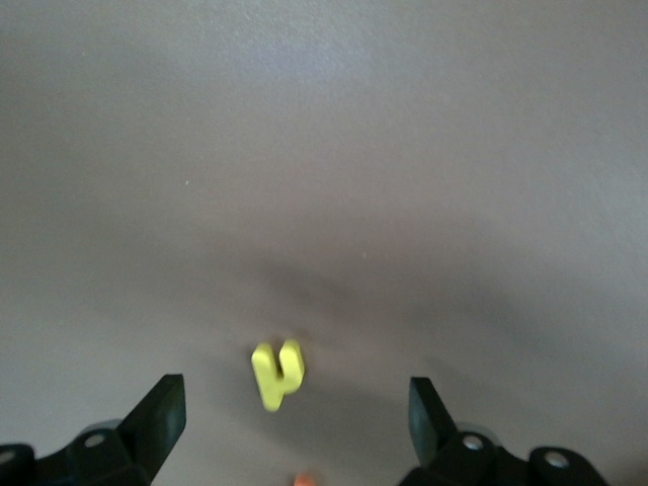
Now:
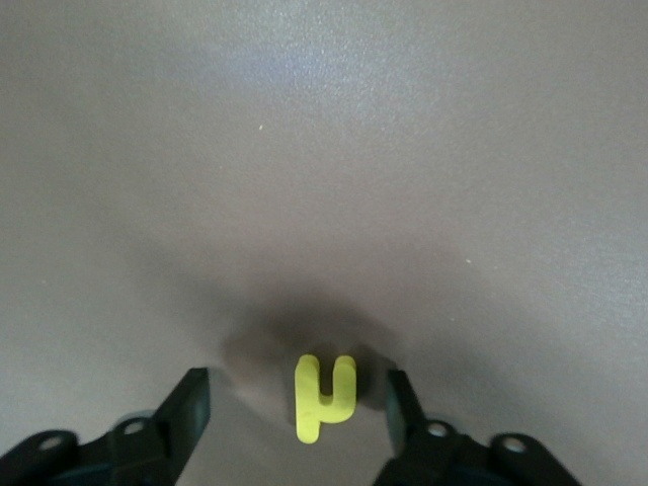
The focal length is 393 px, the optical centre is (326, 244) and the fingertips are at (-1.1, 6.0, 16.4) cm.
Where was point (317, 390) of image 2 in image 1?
[273, 369]
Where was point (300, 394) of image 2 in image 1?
[260, 373]
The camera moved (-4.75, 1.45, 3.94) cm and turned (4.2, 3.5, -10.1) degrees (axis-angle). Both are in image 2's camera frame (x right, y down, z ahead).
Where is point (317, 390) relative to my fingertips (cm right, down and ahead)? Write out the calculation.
Match in image 1: (273, 369)
Lens distortion: small
Without the rotation = (273, 369) rotated by (-4.2, -3.5, 10.1) degrees = (222, 389)
Disparity in x = 222 - 317 = -95 px
Pixels from centre = 222 - 326 = -104 px
Depth = (focal length · move right - pixels from centre · move ahead) / disparity = (393 · (-4.75) - (-104) · 3.94) / (-95) = (-1866.75 - (-409.76)) / (-95) = -1456.99 / (-95) = 15.3 cm
Right of the camera = (x - centre x) · depth / focal length = (317 - 326) · 15.3 / 393 = -0.4 cm
Down from the camera = (y - centre y) · depth / focal length = (390 - 244) · 15.3 / 393 = 5.7 cm
From the fingertips = (right, down, depth) - fingertips = (-0.4, 5.7, 15.3) - (-1.1, 6.0, 16.4) = (0.7, -0.3, -1.1) cm
Would the fingertips close on that exact spot? yes
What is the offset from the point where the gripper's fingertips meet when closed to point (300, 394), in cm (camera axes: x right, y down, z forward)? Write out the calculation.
Match in image 1: (260, 373)
Lens distortion: small
Without the rotation = (260, 373) rotated by (-4.2, -3.5, 10.1) degrees = (208, 391)
Disparity in x = 208 - 300 = -92 px
Pixels from centre = 208 - 326 = -118 px
Depth = (focal length · move right - pixels from centre · move ahead) / disparity = (393 · (-4.75) - (-118) · 3.94) / (-92) = (-1866.75 - (-464.92)) / (-92) = -1401.83 / (-92) = 15.2 cm
Right of the camera = (x - centre x) · depth / focal length = (300 - 326) · 15.2 / 393 = -1.0 cm
Down from the camera = (y - centre y) · depth / focal length = (394 - 244) · 15.2 / 393 = 5.8 cm
From the fingertips = (right, down, depth) - fingertips = (-1.0, 5.8, 15.2) - (-1.1, 6.0, 16.4) = (0.1, -0.2, -1.2) cm
Would the fingertips close on that exact spot? yes
